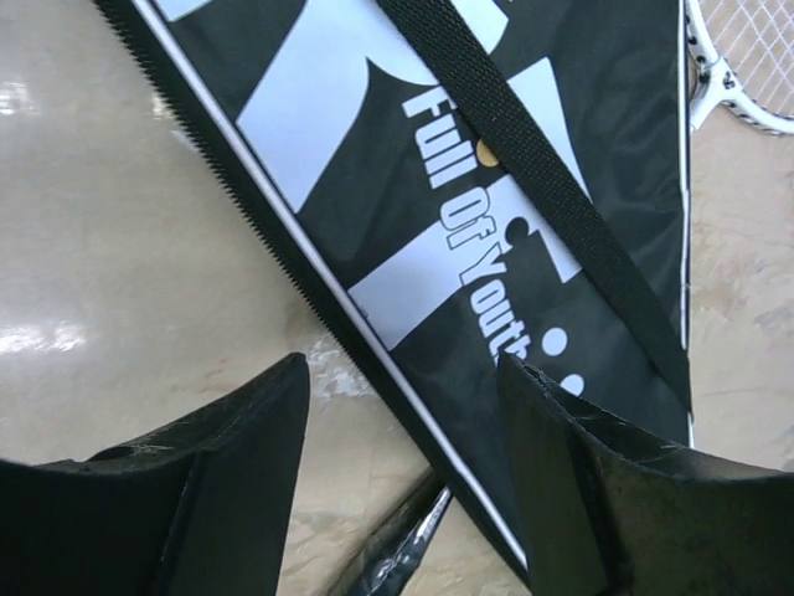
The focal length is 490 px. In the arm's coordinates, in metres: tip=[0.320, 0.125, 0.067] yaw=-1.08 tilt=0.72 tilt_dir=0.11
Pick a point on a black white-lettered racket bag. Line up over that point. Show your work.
Black white-lettered racket bag: at (437, 272)
Where the gripper would land: (382, 343)
Gap right in the image ≈ 0.021 m
Gap up in the image ≈ 0.024 m
Image right, in the arm's axes = (cos(yaw), sin(yaw)) = (cos(-1.08), sin(-1.08)) = (0.471, -0.882)
Image up, in the arm's axes = (-sin(yaw), cos(yaw)) = (0.882, 0.471)
Move = gap right × image right + gap up × image up = 0.021 × (0.471, -0.882) + 0.024 × (0.882, 0.471) = (0.031, -0.007) m
Target = tip + move = (0.320, 0.125) + (0.031, -0.007) = (0.351, 0.118) m
Distance to move = √(0.031² + (-0.007)²) = 0.032 m
Lined up already (within 0.02 m)? 0.032 ≥ 0.02, so no
